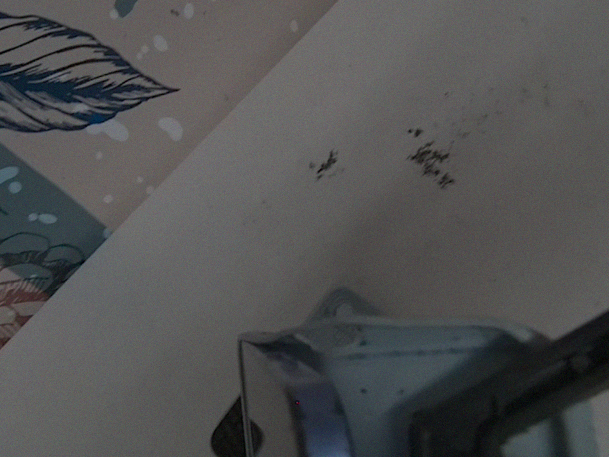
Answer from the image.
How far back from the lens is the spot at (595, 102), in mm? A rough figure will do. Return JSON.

{"estimate_mm": 421}

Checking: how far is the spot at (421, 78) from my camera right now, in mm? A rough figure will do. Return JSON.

{"estimate_mm": 499}

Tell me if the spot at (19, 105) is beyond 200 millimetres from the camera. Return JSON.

{"estimate": true}

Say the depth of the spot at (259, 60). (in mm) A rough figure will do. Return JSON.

{"estimate_mm": 595}

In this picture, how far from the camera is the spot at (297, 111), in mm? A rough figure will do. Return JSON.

{"estimate_mm": 540}

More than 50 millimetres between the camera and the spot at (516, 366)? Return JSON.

{"estimate": true}

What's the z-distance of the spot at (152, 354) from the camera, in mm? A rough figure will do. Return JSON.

{"estimate_mm": 462}

